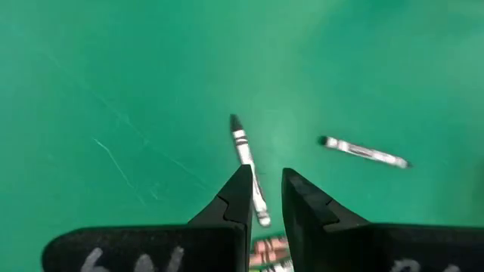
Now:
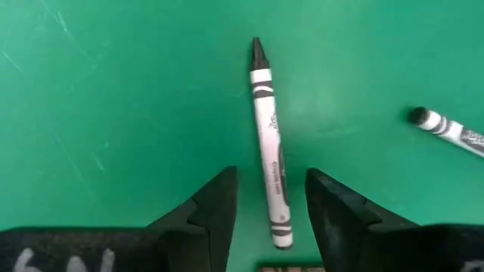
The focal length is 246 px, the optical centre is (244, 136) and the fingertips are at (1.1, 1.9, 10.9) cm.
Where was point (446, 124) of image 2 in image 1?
[339, 143]
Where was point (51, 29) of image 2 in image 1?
[122, 125]
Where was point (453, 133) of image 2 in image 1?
[344, 147]
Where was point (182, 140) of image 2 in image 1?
[200, 174]
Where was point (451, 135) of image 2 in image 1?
[344, 148]
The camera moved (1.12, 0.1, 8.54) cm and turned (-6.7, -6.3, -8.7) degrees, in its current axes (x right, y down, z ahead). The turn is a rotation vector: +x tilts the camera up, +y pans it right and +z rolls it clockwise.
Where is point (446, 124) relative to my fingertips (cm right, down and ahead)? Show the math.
Match in image 1: (339, 143)
Lens distortion: small
Corrected for the turn = (339, 143) rotated by (6.7, 6.3, 8.7) degrees = (371, 131)
Disparity in x = 371 - 446 = -75 px
Pixels from centre = 371 - 244 = 127 px
Depth = (focal length * move right - pixels from centre * move ahead) / disparity = (246 * 1.12 - 127 * 8.54) / (-75) = (275.52 - 1084.58) / (-75) = -809.06 / (-75) = 10.8 cm
Right of the camera = (x - centre x) * depth / focal length = (446 - 244) * 10.8 / 246 = 8.9 cm
Down from the camera = (y - centre y) * depth / focal length = (124 - 136) * 10.8 / 246 = -0.5 cm
From the fingertips = (right, down, depth) - fingertips = (8.9, -0.5, 10.8) - (1.1, 1.9, 10.9) = (7.8, -2.4, -0.1) cm
Between the fingers? no
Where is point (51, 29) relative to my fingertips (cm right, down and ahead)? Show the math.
Match in image 1: (122, 125)
Lens distortion: small
Corrected for the turn = (122, 125) rotated by (6.7, 6.3, 8.7) degrees = (157, 81)
Disparity in x = 157 - 51 = 106 px
Pixels from centre = 157 - 244 = -87 px
Depth = (focal length * move right - pixels from centre * move ahead) / disparity = (246 * 1.12 - (-87) * 8.54) / 106 = (275.52 - (-742.98)) / 106 = 1018.5 / 106 = 9.6 cm
Right of the camera = (x - centre x) * depth / focal length = (51 - 244) * 9.6 / 246 = -7.5 cm
Down from the camera = (y - centre y) * depth / focal length = (29 - 136) * 9.6 / 246 = -4.2 cm
From the fingertips = (right, down, depth) - fingertips = (-7.5, -4.2, 9.6) - (1.1, 1.9, 10.9) = (-8.6, -6.1, -1.3) cm
Between the fingers? no
